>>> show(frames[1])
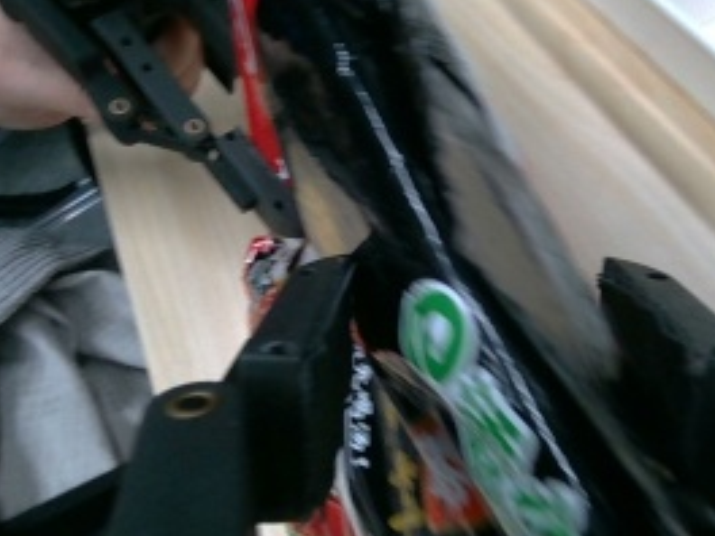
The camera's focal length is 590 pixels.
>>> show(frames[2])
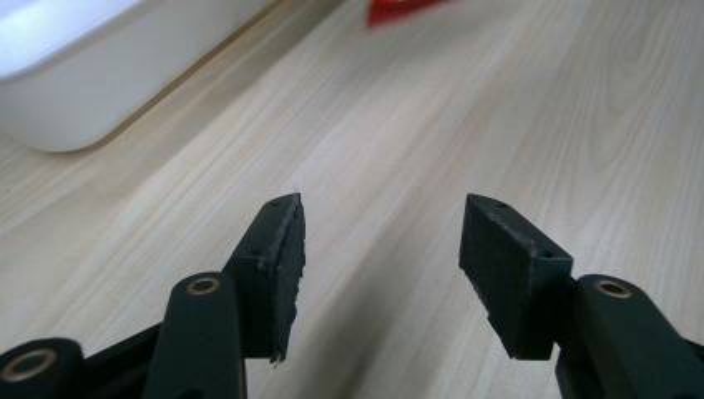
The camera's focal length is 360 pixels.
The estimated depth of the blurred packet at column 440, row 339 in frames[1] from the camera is 3 in.
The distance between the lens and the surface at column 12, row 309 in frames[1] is 13 in.
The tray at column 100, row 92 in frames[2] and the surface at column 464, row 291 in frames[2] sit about 6 in from each other.
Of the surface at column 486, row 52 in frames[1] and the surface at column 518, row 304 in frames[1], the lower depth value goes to the surface at column 518, row 304 in frames[1].
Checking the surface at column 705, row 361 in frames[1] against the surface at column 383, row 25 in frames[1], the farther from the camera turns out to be the surface at column 383, row 25 in frames[1].
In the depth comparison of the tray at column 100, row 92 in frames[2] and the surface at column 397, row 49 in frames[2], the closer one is the tray at column 100, row 92 in frames[2].
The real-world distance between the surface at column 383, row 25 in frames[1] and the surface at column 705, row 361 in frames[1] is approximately 3 in.
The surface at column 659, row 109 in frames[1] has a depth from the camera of 9 in.
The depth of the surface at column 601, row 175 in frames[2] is 7 in.
